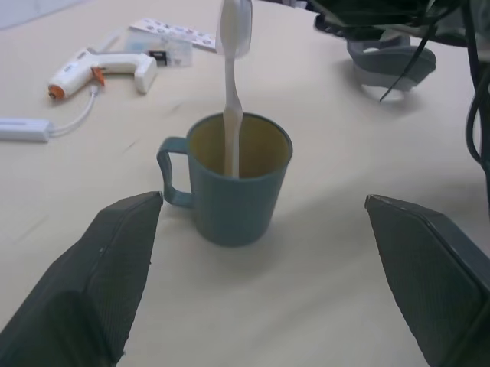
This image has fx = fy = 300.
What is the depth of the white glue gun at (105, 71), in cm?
38.3
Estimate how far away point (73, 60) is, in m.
0.41
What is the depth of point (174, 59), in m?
0.48
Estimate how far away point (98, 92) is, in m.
0.41
